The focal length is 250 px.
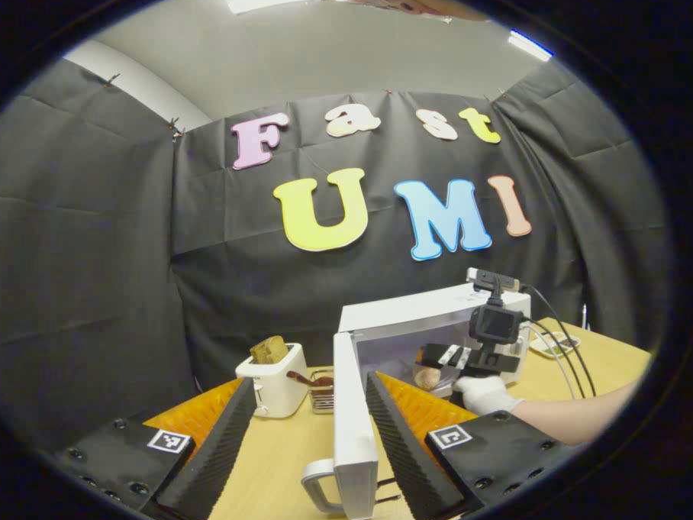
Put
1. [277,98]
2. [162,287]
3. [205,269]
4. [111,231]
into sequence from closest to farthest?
[111,231] → [162,287] → [205,269] → [277,98]

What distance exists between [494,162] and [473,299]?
36.25 inches

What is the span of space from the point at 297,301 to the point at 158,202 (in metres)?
0.750

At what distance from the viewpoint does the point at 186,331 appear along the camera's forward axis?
2.613ft

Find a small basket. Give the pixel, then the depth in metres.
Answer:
(320, 395), 0.505 metres

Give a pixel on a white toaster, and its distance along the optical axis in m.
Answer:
[276, 381], 0.471 m

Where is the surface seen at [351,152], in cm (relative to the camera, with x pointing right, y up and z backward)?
(3.8, 52.5, -96.1)

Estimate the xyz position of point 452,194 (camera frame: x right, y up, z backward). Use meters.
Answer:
(0.453, 0.310, -0.928)

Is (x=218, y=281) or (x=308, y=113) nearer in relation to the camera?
(x=218, y=281)

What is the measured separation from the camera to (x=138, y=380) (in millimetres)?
482

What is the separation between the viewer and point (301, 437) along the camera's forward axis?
0.401m

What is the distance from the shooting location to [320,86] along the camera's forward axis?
76.47 inches

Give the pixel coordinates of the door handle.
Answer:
[314, 489]

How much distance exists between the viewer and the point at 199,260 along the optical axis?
83.9 cm

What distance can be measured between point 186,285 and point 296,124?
0.976 meters

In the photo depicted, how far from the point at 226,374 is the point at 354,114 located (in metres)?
1.459

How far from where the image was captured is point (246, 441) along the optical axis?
36.8cm

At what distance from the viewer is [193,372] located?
2.575 feet

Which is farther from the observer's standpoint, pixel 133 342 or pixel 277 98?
pixel 277 98

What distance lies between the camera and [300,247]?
0.876 m

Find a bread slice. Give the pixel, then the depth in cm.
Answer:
(269, 349), 56.1 cm

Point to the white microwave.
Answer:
(429,307)
